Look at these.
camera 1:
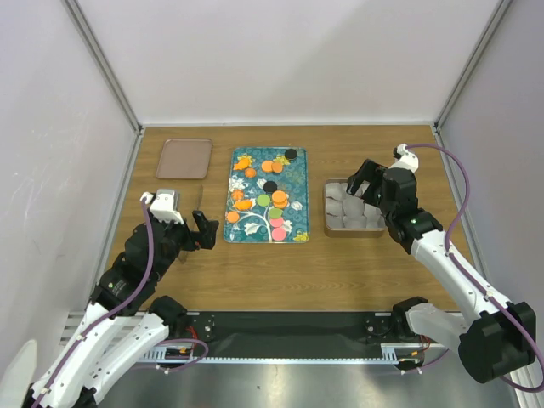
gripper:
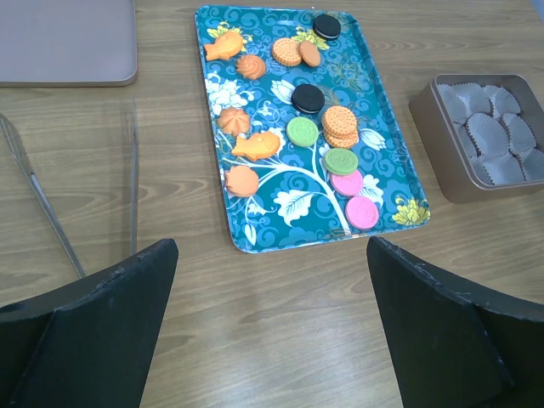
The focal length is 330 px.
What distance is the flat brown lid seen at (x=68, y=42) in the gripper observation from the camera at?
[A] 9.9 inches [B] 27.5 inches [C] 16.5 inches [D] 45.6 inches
[C] 16.5 inches
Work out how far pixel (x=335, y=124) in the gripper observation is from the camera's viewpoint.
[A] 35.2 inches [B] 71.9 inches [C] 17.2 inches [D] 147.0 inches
[C] 17.2 inches
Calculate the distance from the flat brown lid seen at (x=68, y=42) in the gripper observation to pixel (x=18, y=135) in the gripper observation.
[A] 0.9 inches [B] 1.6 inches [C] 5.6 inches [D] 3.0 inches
[C] 5.6 inches
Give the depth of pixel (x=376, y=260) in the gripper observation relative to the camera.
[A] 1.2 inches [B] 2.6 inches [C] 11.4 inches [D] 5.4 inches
[D] 5.4 inches
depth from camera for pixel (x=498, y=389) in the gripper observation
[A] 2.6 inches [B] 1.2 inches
[A] 2.6 inches
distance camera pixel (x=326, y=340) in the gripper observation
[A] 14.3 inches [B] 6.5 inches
[A] 14.3 inches
